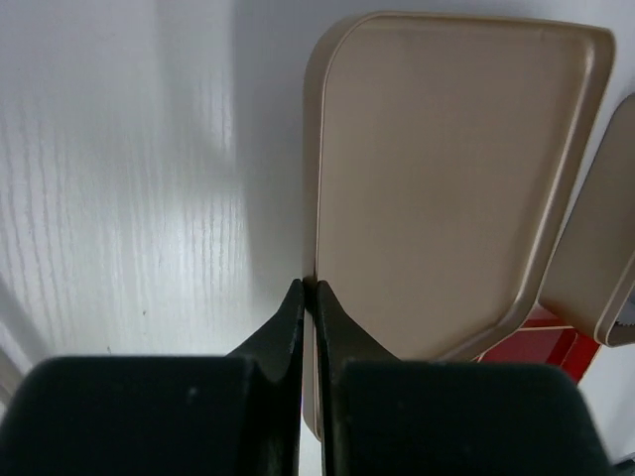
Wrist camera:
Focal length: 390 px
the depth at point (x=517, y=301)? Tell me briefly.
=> The camera sees point (x=517, y=301) at a depth of 0.271 metres.
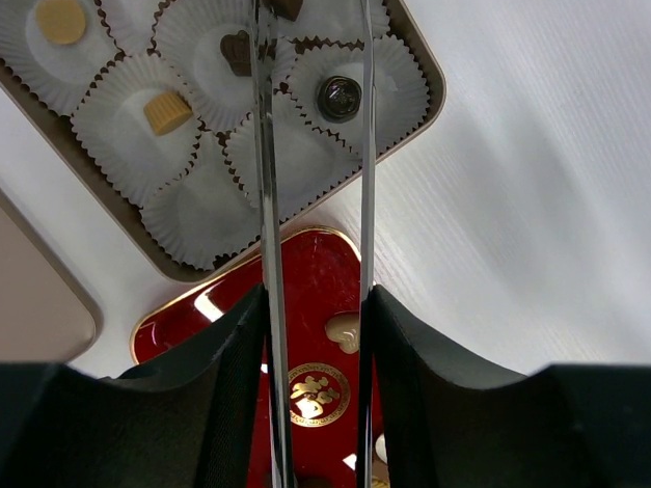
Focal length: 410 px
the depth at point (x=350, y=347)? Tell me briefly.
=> The camera sees point (x=350, y=347) at a depth of 0.288 metres.
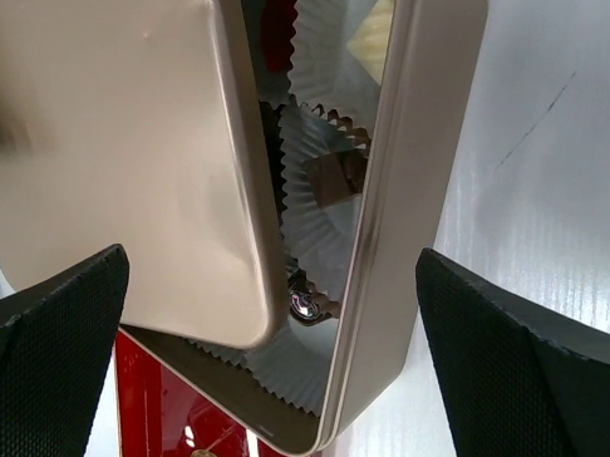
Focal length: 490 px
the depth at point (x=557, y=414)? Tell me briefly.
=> The camera sees point (x=557, y=414) at a depth of 0.080 metres.
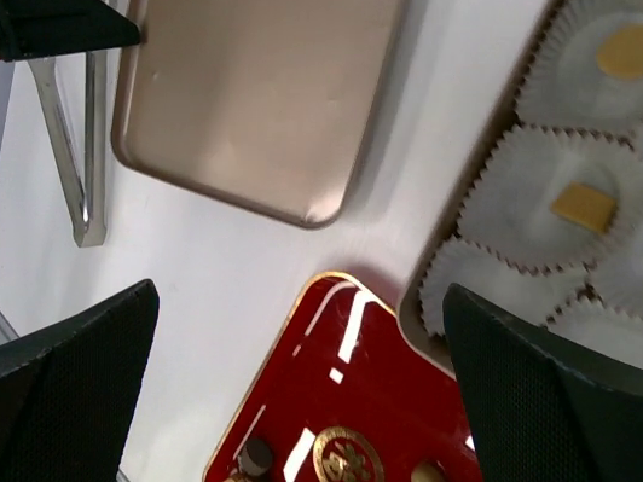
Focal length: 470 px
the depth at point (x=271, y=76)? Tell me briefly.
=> The camera sees point (x=271, y=76) at a depth of 0.304 metres.
